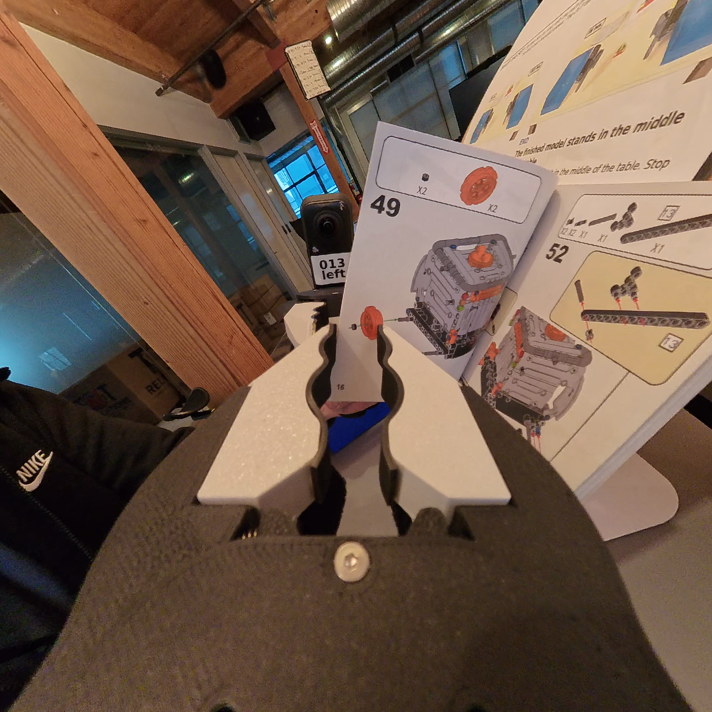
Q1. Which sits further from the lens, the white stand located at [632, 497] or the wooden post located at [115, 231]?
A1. The wooden post.

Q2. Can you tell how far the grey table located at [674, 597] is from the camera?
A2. About 7.7 inches.

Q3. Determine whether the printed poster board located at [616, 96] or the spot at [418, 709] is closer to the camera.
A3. The spot at [418, 709].

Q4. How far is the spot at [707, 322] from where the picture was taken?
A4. About 3.1 inches.

